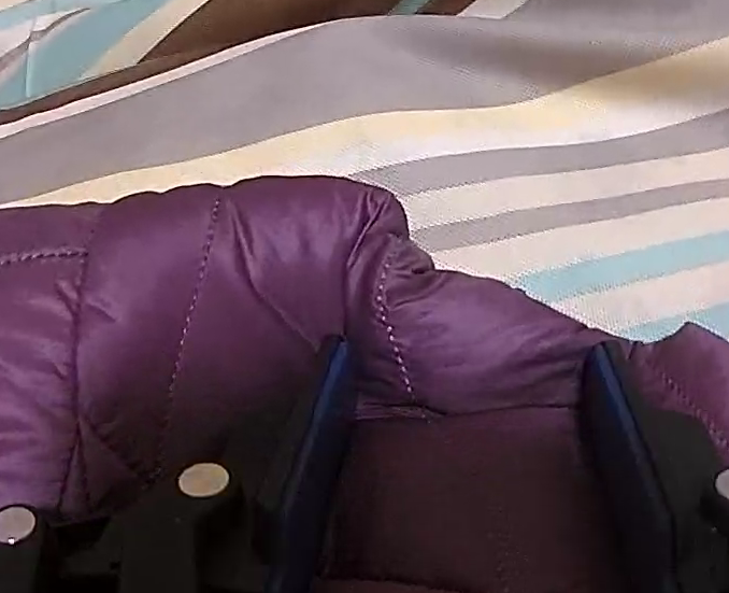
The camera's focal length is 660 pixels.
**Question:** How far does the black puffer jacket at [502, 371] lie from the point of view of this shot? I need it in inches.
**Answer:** I don't see a black puffer jacket.

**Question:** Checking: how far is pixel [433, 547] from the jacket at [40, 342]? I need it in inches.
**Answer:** About 2.8 inches.

